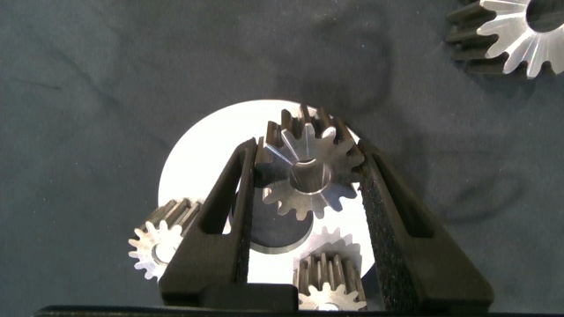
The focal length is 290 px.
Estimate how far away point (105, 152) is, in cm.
17.9
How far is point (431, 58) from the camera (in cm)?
14.9
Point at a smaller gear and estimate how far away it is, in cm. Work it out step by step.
Pixel: (155, 242)
Edge pixels: (139, 269), (177, 201)
Size in pixels = sqrt((177 - 139)^2 + (269 - 201)^2) = 78 px
Real size: about 4.4 cm
Distance from the camera = focal length * real size / size in pixels = 290 * 4.4 / 78 = 16.4 cm
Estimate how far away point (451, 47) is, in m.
0.15
